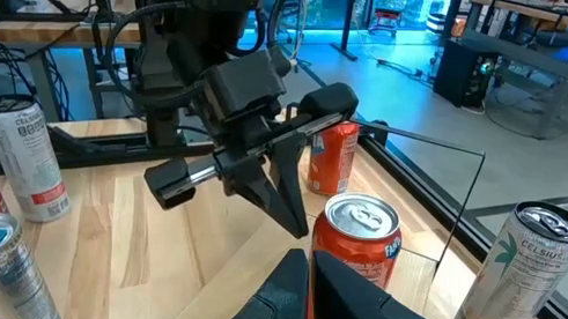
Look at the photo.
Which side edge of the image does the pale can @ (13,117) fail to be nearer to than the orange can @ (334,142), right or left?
right
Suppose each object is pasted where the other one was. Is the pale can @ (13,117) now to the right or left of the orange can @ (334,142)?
right
